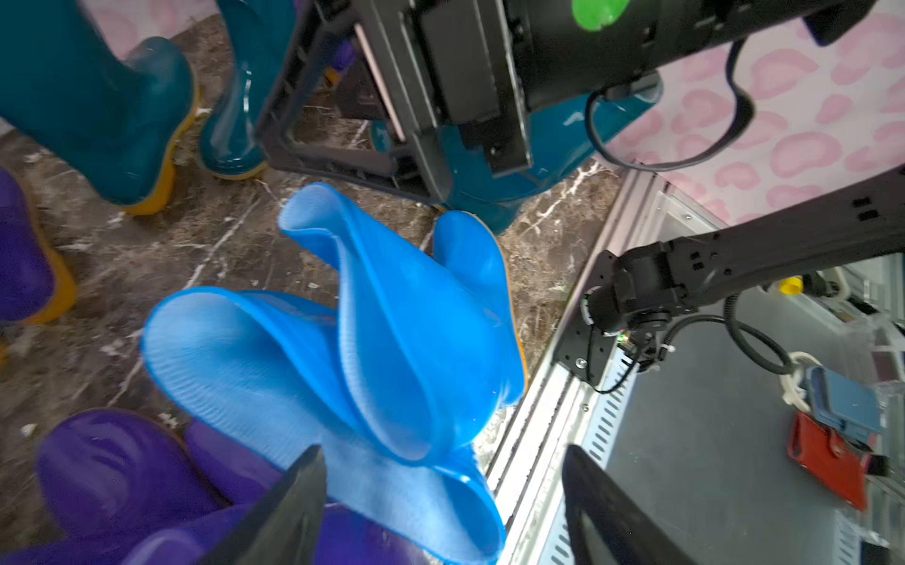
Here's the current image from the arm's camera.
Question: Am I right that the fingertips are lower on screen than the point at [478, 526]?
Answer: no

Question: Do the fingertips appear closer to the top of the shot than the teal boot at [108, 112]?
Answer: no

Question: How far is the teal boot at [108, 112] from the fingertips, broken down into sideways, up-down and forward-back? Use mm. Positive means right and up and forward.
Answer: -328, 87, 286

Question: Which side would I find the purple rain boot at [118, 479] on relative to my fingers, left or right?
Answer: left

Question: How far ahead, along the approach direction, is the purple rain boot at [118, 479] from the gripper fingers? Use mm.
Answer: 107

